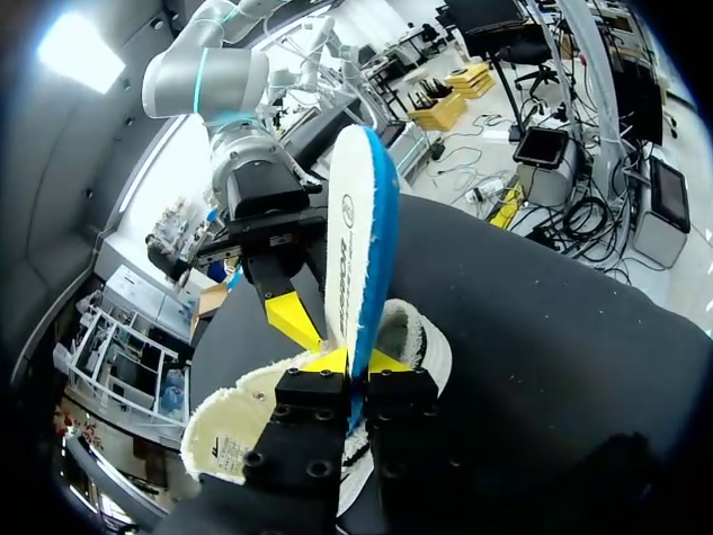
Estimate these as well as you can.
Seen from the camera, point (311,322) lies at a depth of thirteen centimetres.
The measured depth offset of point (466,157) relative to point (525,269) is one hundred twenty-six centimetres.
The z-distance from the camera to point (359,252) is eight centimetres.
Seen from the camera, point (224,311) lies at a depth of fifty-five centimetres.
